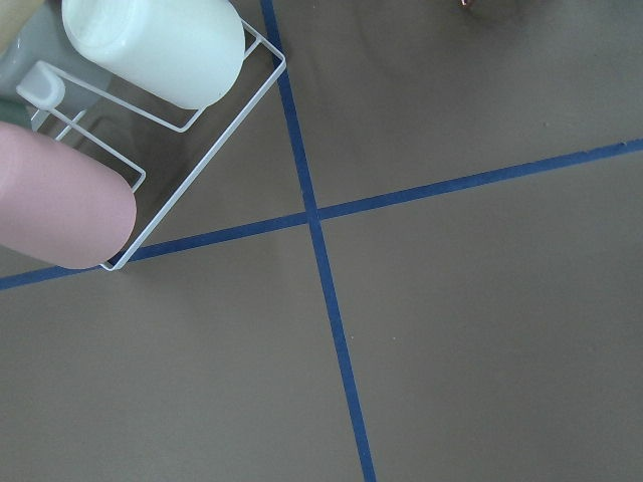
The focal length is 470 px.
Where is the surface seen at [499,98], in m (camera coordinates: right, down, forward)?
(0.148, -0.120, 0.388)

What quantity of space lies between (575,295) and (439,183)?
14.8cm

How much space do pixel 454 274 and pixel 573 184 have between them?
124 millimetres

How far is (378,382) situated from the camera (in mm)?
394

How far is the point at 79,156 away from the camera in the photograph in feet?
0.977

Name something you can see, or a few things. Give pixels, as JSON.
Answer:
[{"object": "wire cup rack", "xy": [122, 132]}]

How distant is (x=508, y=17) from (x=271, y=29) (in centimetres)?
19.7

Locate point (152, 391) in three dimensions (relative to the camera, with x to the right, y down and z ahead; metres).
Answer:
(-0.144, 0.125, 0.396)

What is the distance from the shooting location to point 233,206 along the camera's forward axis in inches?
15.45

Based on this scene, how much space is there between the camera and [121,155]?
0.354 m

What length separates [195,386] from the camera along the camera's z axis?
396 mm

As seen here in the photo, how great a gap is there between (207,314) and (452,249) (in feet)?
0.699

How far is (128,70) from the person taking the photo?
0.839 feet

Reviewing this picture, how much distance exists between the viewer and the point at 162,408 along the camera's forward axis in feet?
1.300

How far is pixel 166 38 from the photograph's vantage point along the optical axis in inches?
9.92
